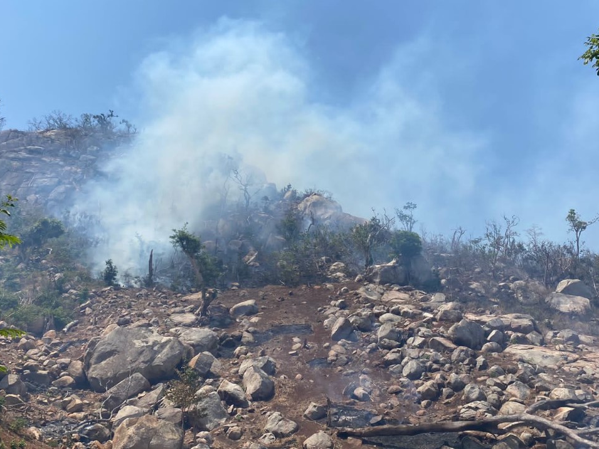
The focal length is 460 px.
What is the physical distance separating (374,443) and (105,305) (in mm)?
19575

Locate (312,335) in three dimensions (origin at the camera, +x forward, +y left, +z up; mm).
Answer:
(24788, -712, -5959)

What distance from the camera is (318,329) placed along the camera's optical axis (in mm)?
25421

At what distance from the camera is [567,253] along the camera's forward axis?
35.1 meters

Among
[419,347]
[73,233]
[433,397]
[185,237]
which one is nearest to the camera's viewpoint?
[433,397]

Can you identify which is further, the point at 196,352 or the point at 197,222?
the point at 197,222

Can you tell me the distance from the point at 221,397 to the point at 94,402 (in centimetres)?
506

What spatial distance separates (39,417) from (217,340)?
8584mm

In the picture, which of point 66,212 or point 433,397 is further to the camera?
point 66,212

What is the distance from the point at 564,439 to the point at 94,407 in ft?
55.9

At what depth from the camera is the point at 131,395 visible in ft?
62.1

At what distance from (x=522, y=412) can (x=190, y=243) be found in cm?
2100

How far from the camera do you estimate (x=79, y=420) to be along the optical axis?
1733 centimetres

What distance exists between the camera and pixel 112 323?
1024 inches

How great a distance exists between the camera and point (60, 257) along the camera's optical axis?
3561 centimetres

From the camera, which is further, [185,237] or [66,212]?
[66,212]

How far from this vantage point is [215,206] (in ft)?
171

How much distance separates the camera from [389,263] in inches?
1341

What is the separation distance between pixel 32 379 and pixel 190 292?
43.6 ft

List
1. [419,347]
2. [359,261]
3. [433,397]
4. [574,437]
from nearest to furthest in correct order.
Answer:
[574,437], [433,397], [419,347], [359,261]

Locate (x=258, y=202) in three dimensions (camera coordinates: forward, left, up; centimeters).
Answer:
(5595, 490, 261)

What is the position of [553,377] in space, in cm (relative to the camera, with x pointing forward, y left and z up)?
(1860, -1031, -620)

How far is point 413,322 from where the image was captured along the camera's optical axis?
24295mm
